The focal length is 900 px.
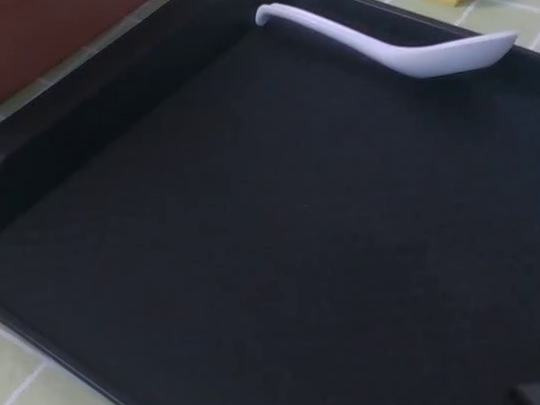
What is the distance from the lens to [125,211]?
46.9 centimetres

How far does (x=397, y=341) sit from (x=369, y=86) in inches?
7.08

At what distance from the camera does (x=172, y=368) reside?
1.302 feet

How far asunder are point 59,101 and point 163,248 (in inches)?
4.26

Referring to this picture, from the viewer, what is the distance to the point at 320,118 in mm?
511

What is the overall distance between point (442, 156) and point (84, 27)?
0.759 ft

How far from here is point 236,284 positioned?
0.43 meters

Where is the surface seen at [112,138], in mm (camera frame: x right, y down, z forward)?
(-89, -36, 508)

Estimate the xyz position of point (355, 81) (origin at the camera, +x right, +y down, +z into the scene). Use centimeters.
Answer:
(4.9, -7.0, 53.3)

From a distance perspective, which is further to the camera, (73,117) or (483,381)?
(73,117)

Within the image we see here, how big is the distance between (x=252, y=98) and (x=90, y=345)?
187mm

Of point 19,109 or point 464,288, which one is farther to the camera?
point 19,109

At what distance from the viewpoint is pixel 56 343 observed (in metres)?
0.41

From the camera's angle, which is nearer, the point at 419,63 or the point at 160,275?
the point at 160,275

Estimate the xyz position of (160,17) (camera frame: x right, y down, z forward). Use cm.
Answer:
(-6.5, -11.0, 54.2)

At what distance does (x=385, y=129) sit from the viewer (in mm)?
500

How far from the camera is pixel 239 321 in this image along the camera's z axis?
16.26 inches

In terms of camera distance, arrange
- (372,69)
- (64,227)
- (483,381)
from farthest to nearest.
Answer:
1. (372,69)
2. (64,227)
3. (483,381)

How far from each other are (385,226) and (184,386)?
0.13 meters

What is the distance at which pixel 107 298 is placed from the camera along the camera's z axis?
1.406 ft

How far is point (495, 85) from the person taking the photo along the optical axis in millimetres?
519

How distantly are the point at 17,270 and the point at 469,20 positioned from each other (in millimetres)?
314

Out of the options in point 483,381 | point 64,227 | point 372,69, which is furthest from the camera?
point 372,69
